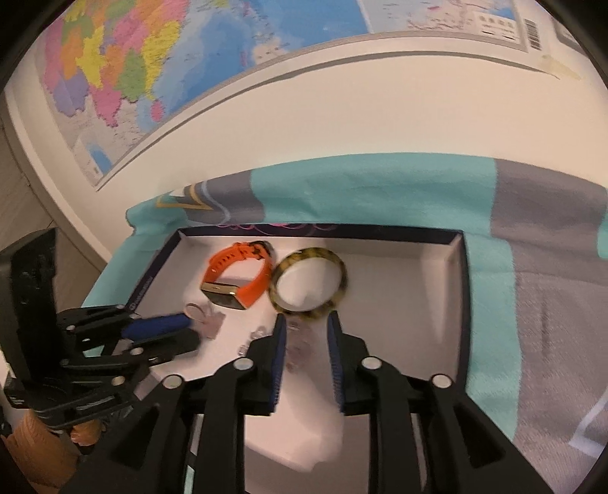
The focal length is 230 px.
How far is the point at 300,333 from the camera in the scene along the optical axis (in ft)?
0.481

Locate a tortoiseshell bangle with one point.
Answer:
(342, 274)

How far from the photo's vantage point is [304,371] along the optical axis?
0.137 m

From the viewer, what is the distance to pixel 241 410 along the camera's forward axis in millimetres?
61

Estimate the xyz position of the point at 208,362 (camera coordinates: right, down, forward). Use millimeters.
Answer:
(-77, 78, 162)

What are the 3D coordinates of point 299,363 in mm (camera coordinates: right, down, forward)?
(-4, 65, 141)

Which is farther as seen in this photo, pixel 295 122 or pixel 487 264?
pixel 295 122

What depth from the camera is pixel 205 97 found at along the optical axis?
0.642ft

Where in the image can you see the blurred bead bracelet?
(300, 342)

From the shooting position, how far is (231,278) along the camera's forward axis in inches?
8.26

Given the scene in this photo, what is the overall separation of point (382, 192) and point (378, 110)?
0.077 m

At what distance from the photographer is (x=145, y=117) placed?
0.762 feet

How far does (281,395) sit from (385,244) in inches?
4.91

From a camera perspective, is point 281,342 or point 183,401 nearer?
point 183,401

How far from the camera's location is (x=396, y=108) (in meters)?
0.155

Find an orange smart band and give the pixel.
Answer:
(243, 281)

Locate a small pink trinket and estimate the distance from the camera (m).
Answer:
(211, 321), 0.181 m

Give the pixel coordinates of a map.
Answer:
(133, 68)

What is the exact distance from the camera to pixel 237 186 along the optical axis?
26.6 centimetres

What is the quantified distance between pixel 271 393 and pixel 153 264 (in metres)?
0.241

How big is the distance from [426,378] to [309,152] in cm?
22.1
